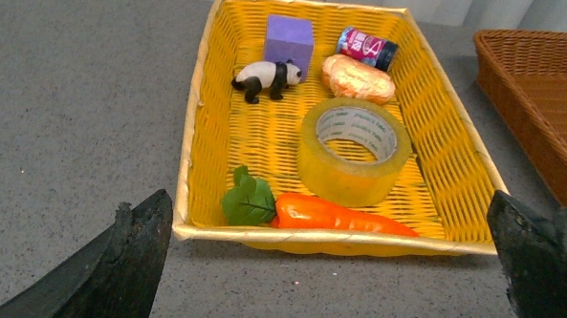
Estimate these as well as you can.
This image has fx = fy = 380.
Which way across the photo must the tape be dragged so that it reaches the basket at (449, 180)? Answer right or left. -> right
Would the fingertips undershoot the level of the tape were the gripper moved 50 centimeters forward along its axis? (yes/no) -> no
